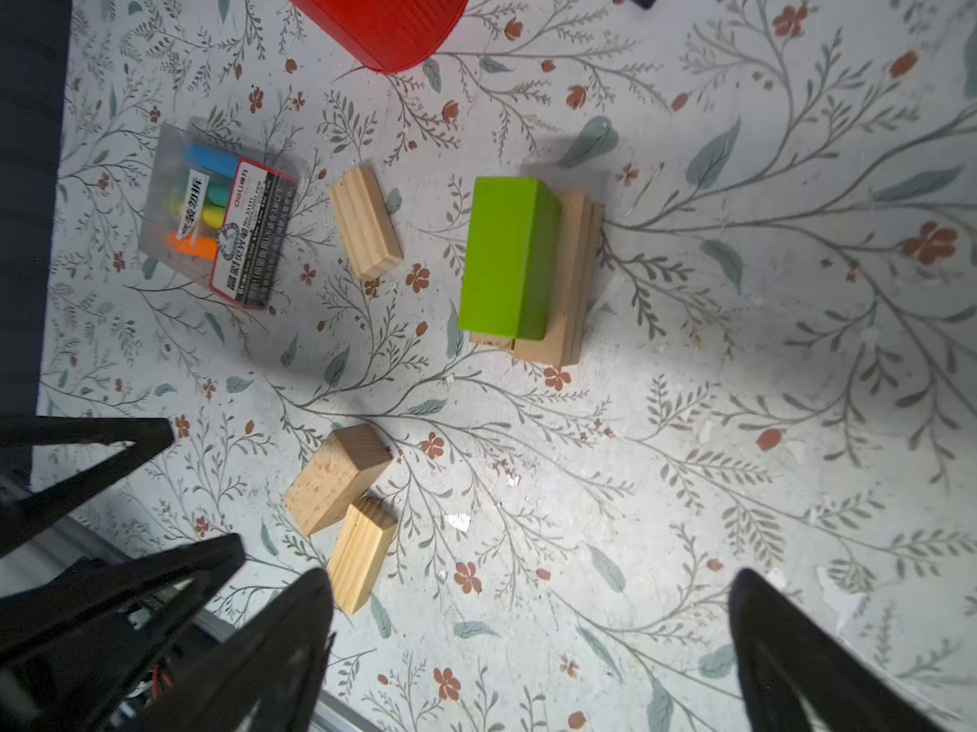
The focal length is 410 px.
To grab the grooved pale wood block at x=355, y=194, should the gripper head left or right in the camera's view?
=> left
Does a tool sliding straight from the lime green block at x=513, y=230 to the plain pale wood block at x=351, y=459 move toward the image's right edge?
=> no
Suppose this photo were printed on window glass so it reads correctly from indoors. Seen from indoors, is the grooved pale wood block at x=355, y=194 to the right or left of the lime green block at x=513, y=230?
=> left
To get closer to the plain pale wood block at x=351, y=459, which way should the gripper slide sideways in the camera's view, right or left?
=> left
